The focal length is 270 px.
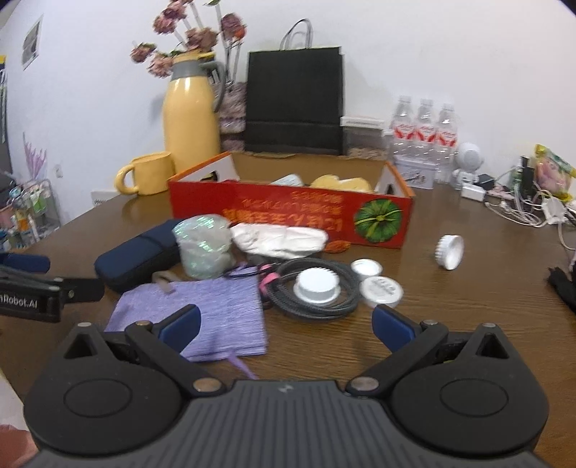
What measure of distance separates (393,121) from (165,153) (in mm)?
587

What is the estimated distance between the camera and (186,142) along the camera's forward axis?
1.816 feet

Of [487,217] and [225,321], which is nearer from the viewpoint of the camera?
[225,321]

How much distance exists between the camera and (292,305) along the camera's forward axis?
21.7cm

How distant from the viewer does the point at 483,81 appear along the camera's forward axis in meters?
0.501

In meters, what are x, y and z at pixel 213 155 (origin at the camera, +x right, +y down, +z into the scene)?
(-0.176, -0.204, 0.606)

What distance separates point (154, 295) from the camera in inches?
9.25

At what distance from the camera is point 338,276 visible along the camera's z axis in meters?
0.265

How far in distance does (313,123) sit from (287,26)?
33.9 cm

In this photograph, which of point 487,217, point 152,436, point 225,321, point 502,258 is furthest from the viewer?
point 487,217

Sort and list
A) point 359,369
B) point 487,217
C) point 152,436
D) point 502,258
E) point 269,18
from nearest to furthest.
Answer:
point 152,436, point 359,369, point 502,258, point 487,217, point 269,18

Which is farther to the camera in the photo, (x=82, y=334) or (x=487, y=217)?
(x=487, y=217)

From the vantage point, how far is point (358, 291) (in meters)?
0.232

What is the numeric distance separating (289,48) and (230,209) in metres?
0.592

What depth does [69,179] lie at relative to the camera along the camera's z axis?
1.159 m

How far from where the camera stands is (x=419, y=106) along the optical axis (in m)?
0.602

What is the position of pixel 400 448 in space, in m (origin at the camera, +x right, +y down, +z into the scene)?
(0.021, 0.038, 0.035)

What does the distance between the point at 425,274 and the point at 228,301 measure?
0.708ft

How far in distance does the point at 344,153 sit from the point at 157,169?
44.8 cm

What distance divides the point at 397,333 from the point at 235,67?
72.0 centimetres

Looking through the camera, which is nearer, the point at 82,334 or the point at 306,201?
the point at 82,334

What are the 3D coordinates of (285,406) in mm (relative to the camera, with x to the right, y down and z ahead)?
(0, 35, 49)

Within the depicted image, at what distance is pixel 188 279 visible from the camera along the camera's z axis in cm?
26.6
